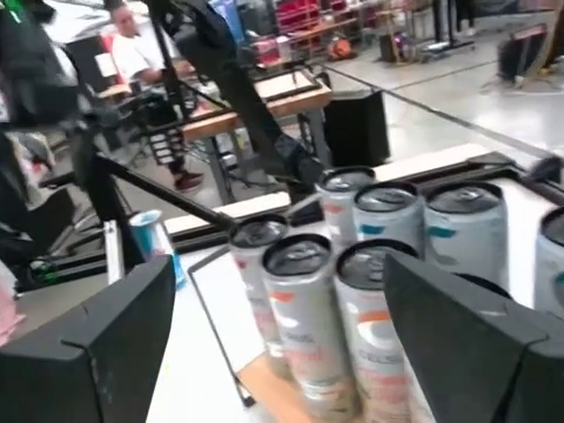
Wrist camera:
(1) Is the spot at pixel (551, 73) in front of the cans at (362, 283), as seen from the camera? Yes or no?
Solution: no
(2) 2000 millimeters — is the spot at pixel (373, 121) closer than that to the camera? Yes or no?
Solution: no
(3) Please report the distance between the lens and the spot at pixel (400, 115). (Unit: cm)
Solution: 375.5 centimeters
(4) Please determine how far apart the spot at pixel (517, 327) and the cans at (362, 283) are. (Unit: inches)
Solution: 6.7 inches
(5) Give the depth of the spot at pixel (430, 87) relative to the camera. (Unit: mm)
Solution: 4348 millimeters
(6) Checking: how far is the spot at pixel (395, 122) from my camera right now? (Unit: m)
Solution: 3.619 meters
